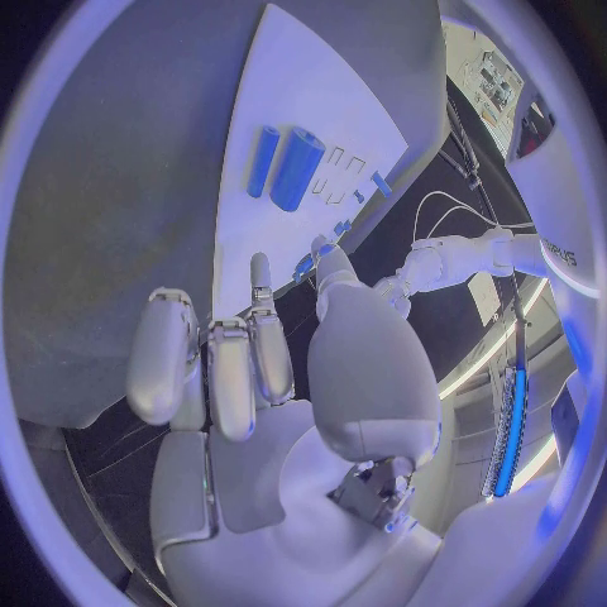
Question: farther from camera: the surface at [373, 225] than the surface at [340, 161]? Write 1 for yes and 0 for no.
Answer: 1

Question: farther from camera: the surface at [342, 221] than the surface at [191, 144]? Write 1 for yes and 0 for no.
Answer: 1

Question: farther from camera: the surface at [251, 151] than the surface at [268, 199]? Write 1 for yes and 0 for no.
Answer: 0

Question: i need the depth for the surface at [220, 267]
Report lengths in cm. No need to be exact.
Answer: around 20 centimeters

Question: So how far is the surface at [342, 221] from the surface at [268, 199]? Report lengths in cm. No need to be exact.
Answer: around 24 centimeters

